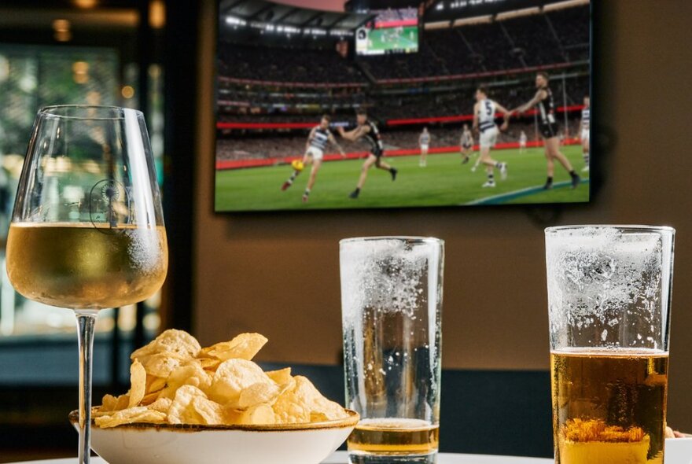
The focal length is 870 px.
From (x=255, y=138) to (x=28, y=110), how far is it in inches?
60.1

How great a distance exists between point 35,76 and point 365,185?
1.96m

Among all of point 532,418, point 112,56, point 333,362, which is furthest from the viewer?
point 112,56

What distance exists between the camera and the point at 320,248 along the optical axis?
10.9 ft

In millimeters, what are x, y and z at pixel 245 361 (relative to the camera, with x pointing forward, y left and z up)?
(886, 102, -132)

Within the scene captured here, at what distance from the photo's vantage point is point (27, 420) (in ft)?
12.8

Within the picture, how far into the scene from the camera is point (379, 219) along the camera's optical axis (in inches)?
128

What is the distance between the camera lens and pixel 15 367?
532 centimetres

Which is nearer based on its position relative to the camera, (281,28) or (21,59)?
(281,28)

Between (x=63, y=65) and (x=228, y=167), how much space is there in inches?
52.1

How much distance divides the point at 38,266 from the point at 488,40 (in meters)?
2.58

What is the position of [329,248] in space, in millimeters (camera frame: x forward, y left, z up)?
(3322, 62, -62)

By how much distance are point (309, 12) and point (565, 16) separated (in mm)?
972

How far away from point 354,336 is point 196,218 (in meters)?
2.74

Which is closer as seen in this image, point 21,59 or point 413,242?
point 413,242

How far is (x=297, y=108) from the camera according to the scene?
3.34m

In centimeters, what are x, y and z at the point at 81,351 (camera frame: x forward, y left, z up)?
(70, 21, -10)

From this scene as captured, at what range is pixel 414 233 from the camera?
3174 millimetres

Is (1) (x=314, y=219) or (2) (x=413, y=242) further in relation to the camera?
(1) (x=314, y=219)

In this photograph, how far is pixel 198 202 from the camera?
3.50 metres

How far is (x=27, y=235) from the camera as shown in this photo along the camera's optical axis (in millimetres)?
738

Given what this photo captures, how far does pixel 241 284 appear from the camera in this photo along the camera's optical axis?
3.44 meters

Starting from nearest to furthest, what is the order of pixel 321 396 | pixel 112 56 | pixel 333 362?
pixel 321 396, pixel 333 362, pixel 112 56
